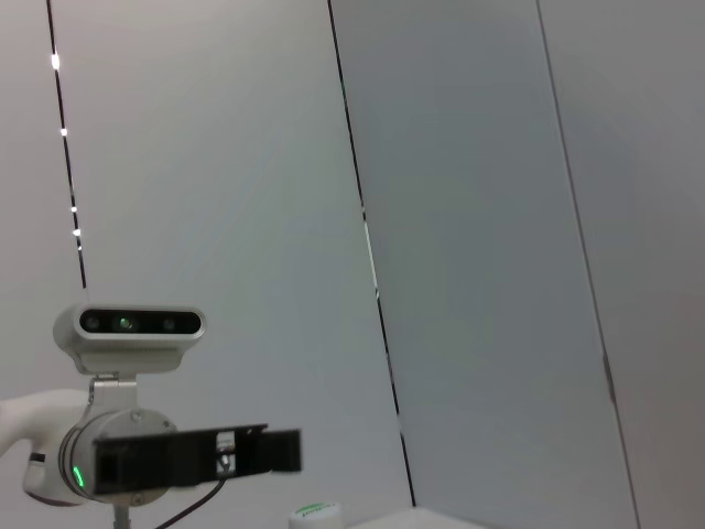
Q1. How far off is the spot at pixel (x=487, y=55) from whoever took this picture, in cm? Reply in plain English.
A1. The spot at pixel (x=487, y=55) sits 74.7 centimetres from the camera.

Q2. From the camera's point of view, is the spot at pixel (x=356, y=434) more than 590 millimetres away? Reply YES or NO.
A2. YES

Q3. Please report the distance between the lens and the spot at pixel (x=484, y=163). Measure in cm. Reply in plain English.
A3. Relative to the camera, the spot at pixel (x=484, y=163) sits at a depth of 76.8 centimetres.

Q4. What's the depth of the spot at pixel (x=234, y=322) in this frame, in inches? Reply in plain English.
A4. The estimated depth of the spot at pixel (x=234, y=322) from the camera is 36.1 inches.

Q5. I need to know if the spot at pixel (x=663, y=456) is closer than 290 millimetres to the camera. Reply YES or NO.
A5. NO

